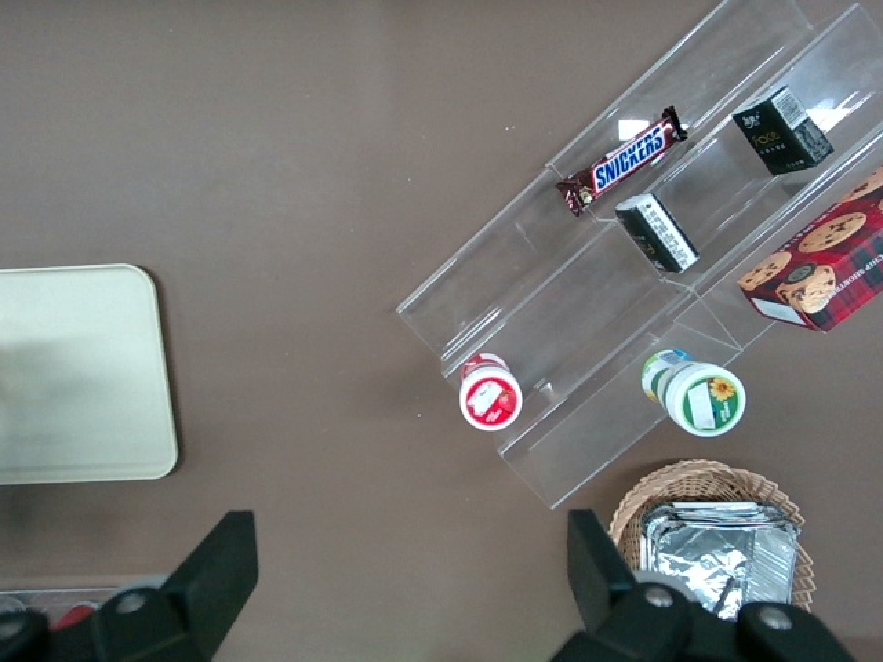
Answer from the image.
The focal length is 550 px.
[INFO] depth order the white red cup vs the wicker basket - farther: the wicker basket
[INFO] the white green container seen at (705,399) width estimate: 4.6 centimetres
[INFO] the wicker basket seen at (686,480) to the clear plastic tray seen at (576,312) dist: 23.6 centimetres
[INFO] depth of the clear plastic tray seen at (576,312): 62.8 centimetres
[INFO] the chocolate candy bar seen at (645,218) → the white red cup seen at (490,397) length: 19.0 centimetres
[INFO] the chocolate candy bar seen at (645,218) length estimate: 7.3 centimetres
